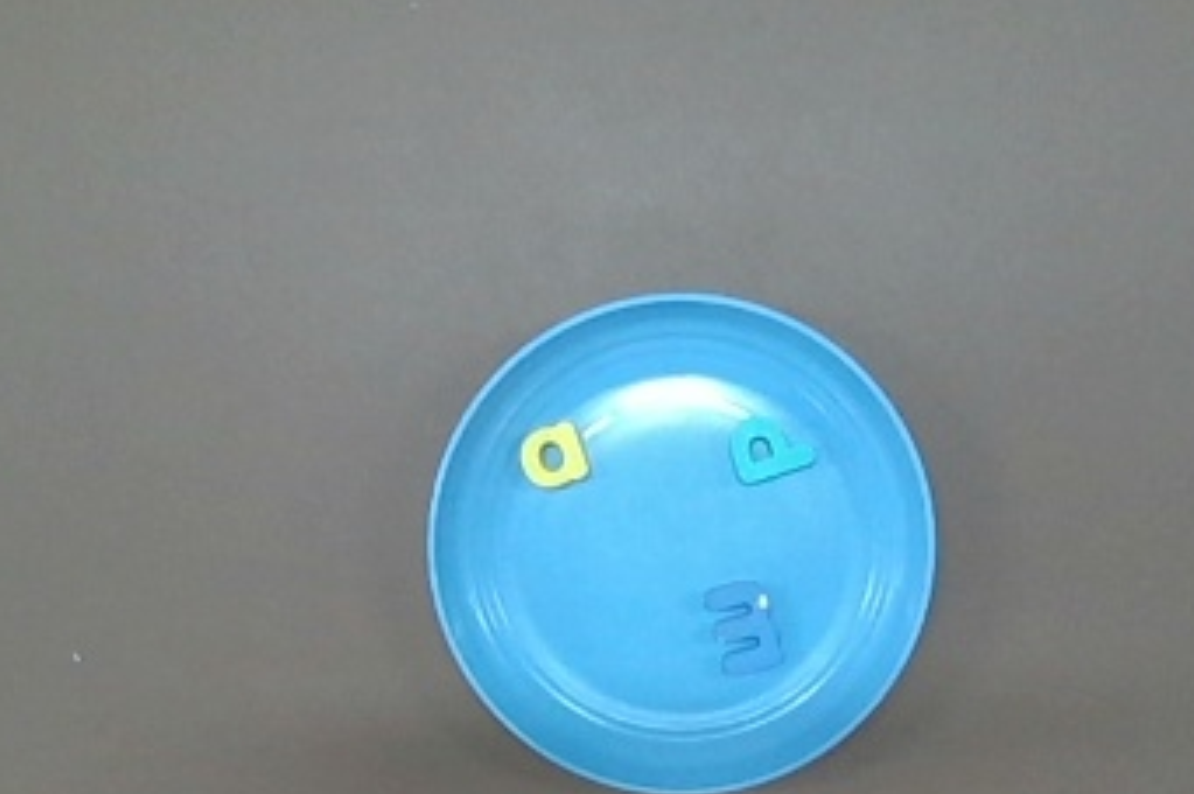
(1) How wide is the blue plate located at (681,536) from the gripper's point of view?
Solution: About 20 cm
